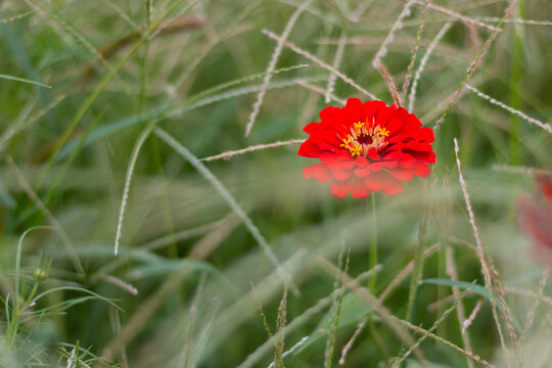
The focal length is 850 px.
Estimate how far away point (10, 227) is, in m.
0.470
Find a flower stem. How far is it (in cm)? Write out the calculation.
Position in the image: (373, 245)
Edge pixels: (372, 293), (373, 193)
Apparent size = √((373 - 372)² + (293 - 193)²) = 100 px
Physical size ≈ 4.5 cm
Depth = focal length · physical size / apparent size = 850 · 4.5 / 100 = 38.2 cm
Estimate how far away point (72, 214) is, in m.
0.497
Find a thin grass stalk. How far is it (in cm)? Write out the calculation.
Position in the image: (228, 201)
Edge pixels: (158, 128), (300, 293)
Apparent size = √((300 - 158)² + (293 - 128)²) = 218 px
Physical size ≈ 10.3 cm
Depth = focal length · physical size / apparent size = 850 · 10.3 / 218 = 40.2 cm
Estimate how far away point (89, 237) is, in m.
0.493
